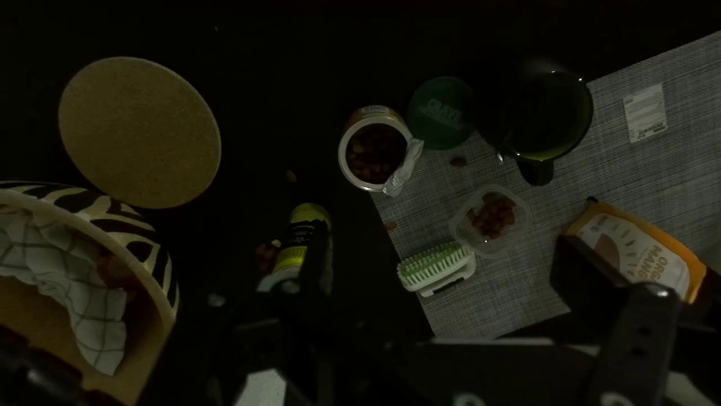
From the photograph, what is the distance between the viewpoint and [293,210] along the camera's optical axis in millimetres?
551

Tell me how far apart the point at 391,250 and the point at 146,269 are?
0.312 metres

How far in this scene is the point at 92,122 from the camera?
0.482 metres

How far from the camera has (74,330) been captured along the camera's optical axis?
487 millimetres

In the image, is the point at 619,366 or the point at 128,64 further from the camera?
the point at 128,64

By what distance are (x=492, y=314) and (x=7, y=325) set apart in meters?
0.652

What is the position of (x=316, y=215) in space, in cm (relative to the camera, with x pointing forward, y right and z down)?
(52.2, -5.9, 1.3)

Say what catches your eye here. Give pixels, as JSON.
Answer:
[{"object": "small clear container", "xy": [490, 220]}]

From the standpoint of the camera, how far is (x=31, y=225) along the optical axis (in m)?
0.439

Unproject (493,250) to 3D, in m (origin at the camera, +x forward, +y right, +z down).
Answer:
(0.590, 0.186, 0.065)

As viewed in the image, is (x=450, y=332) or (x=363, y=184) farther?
(x=450, y=332)

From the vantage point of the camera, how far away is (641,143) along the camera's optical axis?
1.781 feet

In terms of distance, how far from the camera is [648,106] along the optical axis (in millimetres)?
524

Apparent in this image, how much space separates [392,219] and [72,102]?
1.340 feet

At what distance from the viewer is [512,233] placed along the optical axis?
0.583m

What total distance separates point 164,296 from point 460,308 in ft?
1.377

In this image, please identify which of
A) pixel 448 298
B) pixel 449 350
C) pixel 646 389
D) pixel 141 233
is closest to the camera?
pixel 646 389

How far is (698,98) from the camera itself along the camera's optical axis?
20.55 inches
